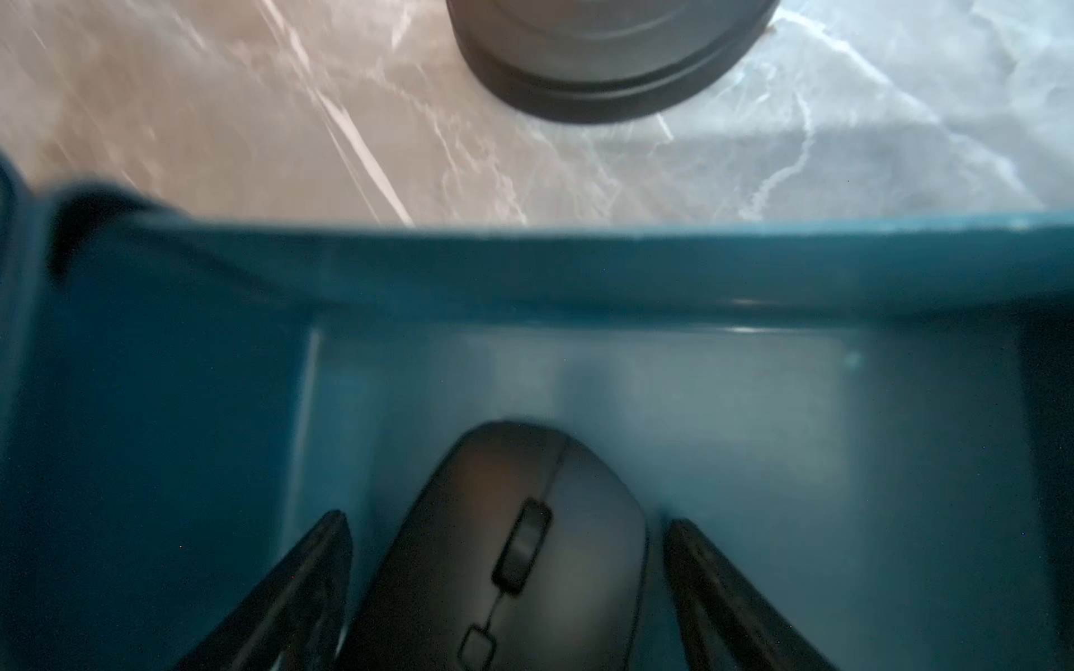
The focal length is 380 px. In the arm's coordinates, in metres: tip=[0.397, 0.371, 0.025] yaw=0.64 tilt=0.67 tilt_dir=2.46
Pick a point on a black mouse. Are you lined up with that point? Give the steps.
Black mouse: at (513, 557)
Spot straight below the gripper: (527, 542)
Gap right in the image ≈ -0.001 m
Gap up in the image ≈ 0.002 m
Image right, in the arm's axes = (cos(yaw), sin(yaw)) = (cos(0.64), sin(0.64)) = (0.802, 0.597)
Image up, in the arm's axes = (-sin(yaw), cos(yaw)) = (-0.597, 0.802)
Move = gap right × image right + gap up × image up = -0.001 × (0.802, 0.597) + 0.002 × (-0.597, 0.802) = (-0.002, 0.001) m
New position = tip + move = (0.397, 0.371) + (-0.002, 0.001) = (0.395, 0.372) m
Length of the move = √((-0.002)² + 0.001²) = 0.002 m
Lined up (within 0.02 m)? 0.002 < 0.02, so yes
